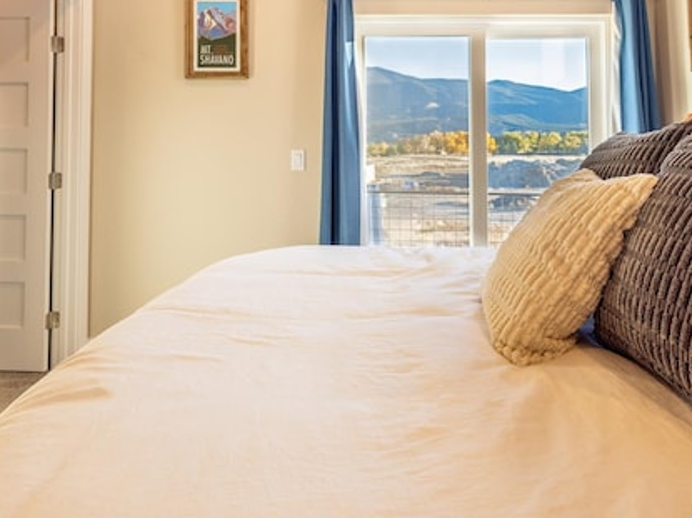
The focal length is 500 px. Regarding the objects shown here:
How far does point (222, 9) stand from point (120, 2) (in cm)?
60

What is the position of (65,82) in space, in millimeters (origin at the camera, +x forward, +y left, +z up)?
(2507, 1546, 977)

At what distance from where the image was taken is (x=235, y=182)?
278 cm

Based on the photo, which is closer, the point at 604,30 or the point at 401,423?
the point at 401,423

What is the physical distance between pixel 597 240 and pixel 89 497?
0.78 metres

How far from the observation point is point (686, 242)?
0.69m

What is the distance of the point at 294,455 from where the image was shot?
0.54 metres

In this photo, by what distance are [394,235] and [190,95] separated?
145 centimetres

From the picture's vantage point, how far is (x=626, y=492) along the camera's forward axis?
20.6 inches

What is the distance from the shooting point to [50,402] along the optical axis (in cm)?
61

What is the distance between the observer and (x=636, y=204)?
2.72ft

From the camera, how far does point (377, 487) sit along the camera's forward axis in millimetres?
508

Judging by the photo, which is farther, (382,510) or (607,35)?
(607,35)

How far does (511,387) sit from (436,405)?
0.13 m

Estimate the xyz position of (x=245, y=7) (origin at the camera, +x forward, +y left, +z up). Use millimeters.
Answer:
(2685, 569, 1426)

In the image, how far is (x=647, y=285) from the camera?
748 mm

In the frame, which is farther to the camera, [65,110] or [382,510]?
[65,110]

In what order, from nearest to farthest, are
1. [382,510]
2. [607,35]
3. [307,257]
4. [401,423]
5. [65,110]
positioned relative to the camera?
[382,510] < [401,423] < [307,257] < [65,110] < [607,35]

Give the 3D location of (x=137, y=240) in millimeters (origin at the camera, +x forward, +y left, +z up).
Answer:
(2742, 1215, 107)

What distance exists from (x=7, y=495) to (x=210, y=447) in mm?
195

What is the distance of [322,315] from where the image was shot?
1077mm

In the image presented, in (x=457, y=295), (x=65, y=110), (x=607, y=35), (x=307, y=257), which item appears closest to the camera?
(x=457, y=295)

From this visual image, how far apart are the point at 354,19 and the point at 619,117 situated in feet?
5.08
